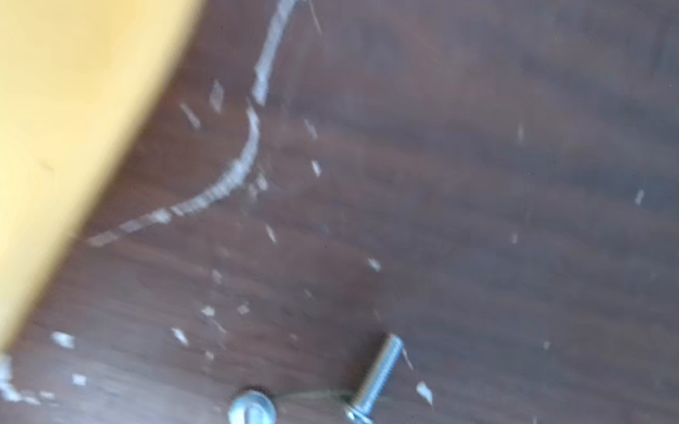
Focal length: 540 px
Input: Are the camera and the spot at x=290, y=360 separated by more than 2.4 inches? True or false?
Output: true
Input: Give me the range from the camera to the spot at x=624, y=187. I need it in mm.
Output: I'd say 162 millimeters.
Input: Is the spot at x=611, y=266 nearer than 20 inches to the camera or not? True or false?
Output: true
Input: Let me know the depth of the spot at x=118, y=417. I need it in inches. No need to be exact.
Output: 5 inches.
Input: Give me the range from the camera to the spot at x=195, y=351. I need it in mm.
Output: Somewhere near 138 millimeters.
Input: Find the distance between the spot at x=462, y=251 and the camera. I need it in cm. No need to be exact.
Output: I'd estimate 15 centimeters.
